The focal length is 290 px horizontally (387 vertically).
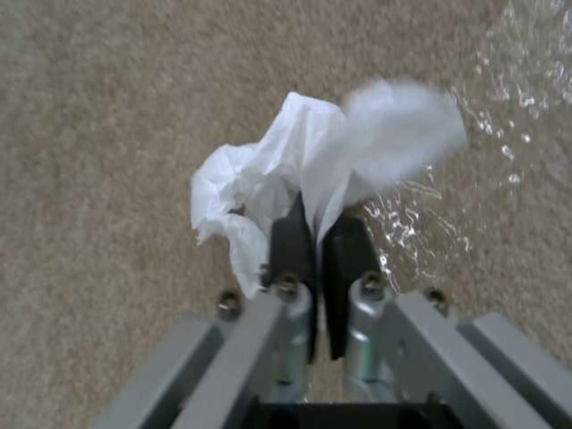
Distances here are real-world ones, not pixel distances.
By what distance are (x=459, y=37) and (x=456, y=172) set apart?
0.045m

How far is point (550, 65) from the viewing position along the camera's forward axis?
121 millimetres

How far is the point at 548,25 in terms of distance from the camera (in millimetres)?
122

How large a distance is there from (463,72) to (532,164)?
0.135 feet

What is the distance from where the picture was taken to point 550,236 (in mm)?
121

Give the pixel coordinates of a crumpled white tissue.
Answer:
(280, 173)

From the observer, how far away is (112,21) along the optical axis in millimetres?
147

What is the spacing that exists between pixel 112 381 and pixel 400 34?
0.626 ft

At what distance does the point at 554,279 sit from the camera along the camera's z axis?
0.121 meters

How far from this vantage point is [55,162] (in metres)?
0.152

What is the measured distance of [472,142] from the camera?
12.6cm

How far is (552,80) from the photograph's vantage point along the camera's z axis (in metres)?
0.121

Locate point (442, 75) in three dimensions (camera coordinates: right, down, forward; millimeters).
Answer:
(70, -46, 127)

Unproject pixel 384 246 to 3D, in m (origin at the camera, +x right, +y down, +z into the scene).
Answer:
(0.045, 0.012, 0.132)

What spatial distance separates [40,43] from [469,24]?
0.702 feet
